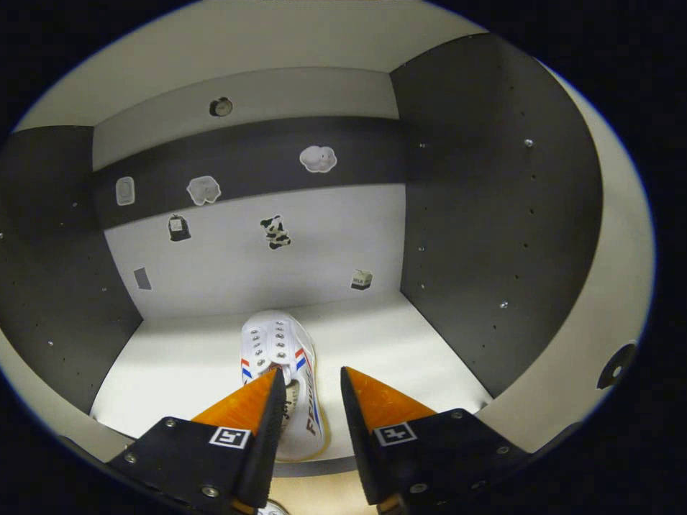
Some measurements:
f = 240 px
Find the difference in distance from the camera, the spot at 312,285 versus the spot at 264,381. Report lengths in mm. -> The gap is 258 millimeters.
From the camera, how far is the spot at 339,129 (mm)? -> It's roughly 278 millimeters from the lens.
I'm trying to tell which is farther from the camera, the spot at 290,281 or the spot at 241,237. -> The spot at 290,281 is more distant.
Roughly how far is the spot at 131,366 from the spot at 241,237 in the actual scene (mm)? -> They're about 304 millimeters apart.
Depth estimate for the spot at 420,187, please. Report lengths in mm. -> Roughly 297 millimeters.
How far away from the viewer does the spot at 131,366 sit (mm)? -> It's about 196 millimeters away.
How long would a straight line from the spot at 312,285 to the spot at 290,281 be (mm)? -> About 38 millimeters apart.
